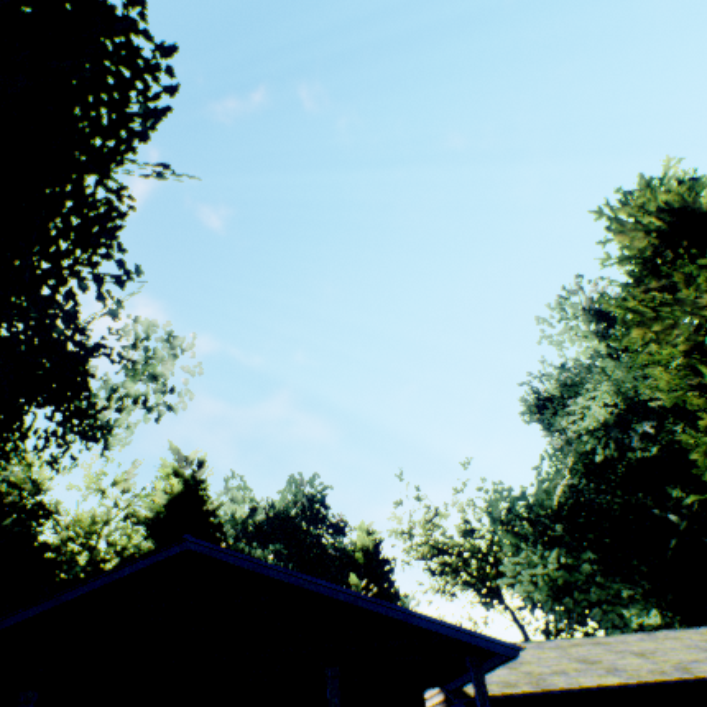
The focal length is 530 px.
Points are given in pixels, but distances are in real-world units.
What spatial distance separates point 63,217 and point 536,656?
21289 millimetres

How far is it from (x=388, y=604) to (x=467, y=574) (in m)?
52.0

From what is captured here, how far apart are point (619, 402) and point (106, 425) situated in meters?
27.8

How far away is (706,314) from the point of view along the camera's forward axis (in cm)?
1005

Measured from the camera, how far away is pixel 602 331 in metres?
34.0

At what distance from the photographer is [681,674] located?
50.8 ft

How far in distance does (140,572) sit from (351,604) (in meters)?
3.94

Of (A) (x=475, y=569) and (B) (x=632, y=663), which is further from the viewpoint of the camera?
(A) (x=475, y=569)

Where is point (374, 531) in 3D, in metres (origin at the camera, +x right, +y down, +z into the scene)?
(2.08, 19.86, 57.21)

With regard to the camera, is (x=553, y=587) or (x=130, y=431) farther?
(x=553, y=587)

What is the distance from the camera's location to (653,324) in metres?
10.6

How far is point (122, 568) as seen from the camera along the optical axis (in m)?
8.82

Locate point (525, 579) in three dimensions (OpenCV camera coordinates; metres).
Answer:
(12.02, 16.11, 37.11)

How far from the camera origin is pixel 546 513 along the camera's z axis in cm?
3210

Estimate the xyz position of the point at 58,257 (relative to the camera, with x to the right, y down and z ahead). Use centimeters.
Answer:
(-913, -292, 1586)

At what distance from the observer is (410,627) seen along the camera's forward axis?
9.22 metres

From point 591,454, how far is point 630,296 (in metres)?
21.3

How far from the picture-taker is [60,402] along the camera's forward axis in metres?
24.4

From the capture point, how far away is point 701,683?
1638cm

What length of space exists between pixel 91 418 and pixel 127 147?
48.7 feet

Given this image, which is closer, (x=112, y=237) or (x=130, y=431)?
(x=112, y=237)

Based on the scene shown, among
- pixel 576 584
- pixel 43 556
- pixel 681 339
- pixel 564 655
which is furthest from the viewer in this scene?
pixel 576 584

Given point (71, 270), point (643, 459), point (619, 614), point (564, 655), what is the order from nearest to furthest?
1. point (71, 270)
2. point (564, 655)
3. point (643, 459)
4. point (619, 614)
